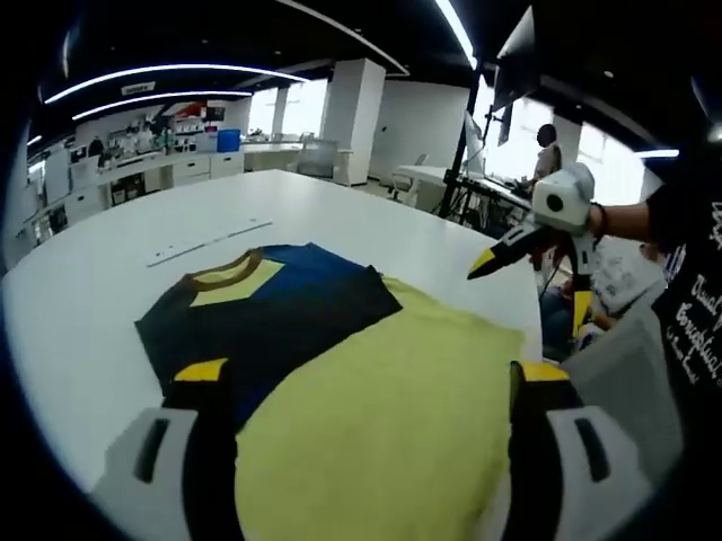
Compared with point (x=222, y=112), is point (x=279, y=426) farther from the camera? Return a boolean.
False

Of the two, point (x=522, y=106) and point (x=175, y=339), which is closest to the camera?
Point (x=175, y=339)

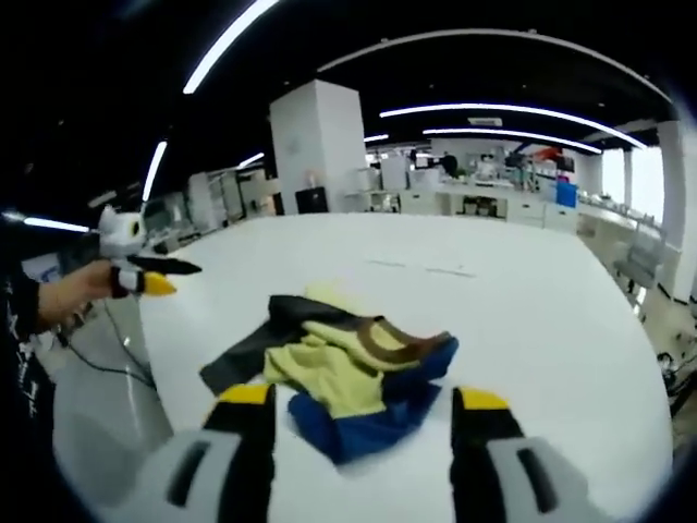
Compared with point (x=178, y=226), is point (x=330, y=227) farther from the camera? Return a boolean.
False

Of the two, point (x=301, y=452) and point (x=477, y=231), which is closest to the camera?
Point (x=301, y=452)

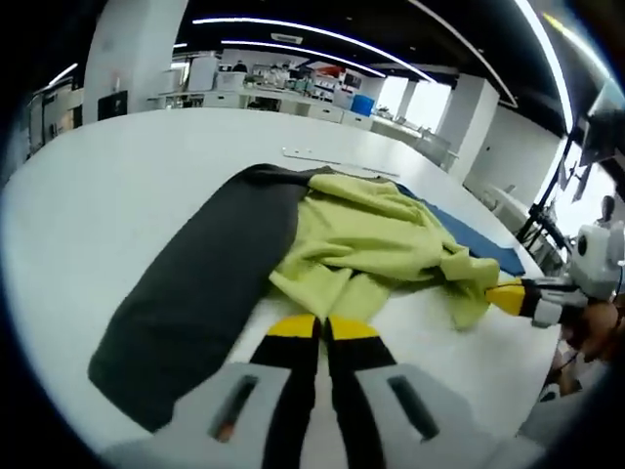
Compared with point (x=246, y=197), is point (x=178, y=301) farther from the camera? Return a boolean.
False

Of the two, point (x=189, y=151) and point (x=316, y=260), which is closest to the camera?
Point (x=316, y=260)

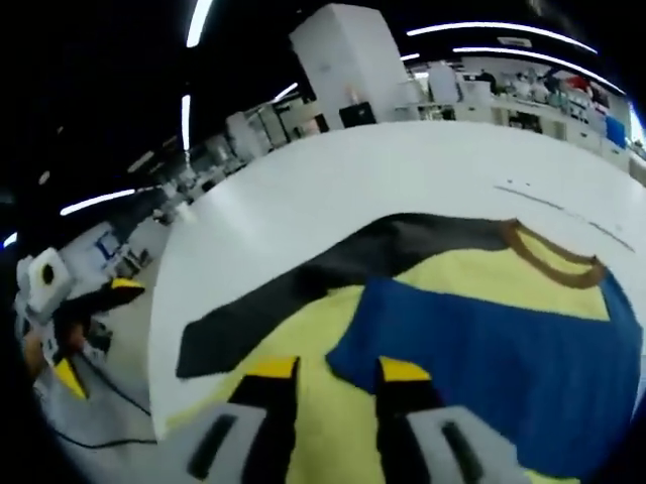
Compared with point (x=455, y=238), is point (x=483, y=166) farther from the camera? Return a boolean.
True

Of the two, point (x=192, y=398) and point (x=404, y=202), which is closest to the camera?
Point (x=192, y=398)

